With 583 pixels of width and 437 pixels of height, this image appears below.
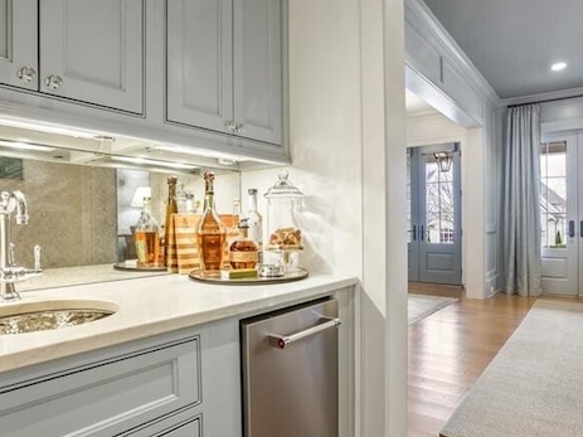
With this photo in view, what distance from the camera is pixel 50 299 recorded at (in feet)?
4.08

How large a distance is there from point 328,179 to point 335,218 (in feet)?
0.56

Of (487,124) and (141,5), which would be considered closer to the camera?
(141,5)

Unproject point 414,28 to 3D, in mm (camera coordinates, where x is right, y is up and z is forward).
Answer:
(1077, 1651, 3409)

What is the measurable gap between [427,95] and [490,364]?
259 cm

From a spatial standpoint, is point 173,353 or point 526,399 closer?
point 173,353

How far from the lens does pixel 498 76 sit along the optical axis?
193 inches

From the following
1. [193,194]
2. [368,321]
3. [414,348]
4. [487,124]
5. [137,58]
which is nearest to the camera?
[137,58]

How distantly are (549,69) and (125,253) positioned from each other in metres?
5.15

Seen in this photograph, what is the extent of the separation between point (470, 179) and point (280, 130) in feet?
14.6

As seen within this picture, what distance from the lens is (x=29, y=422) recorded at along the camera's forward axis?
2.53 feet

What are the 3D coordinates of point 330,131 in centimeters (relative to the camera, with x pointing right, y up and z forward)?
(17, 37, 167)

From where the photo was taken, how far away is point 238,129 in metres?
1.60

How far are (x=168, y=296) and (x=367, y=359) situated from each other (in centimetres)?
81

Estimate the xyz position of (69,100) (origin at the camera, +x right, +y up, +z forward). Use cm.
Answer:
(-62, 33, 115)

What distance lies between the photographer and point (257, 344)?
1.17 metres

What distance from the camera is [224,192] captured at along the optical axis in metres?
2.04

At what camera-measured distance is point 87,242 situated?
1647mm

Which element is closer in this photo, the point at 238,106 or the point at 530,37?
the point at 238,106

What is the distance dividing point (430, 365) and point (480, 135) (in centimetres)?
363

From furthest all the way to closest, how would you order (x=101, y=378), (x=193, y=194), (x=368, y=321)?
(x=193, y=194) > (x=368, y=321) > (x=101, y=378)

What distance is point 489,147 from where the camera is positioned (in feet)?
18.2

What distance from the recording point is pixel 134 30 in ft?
4.22
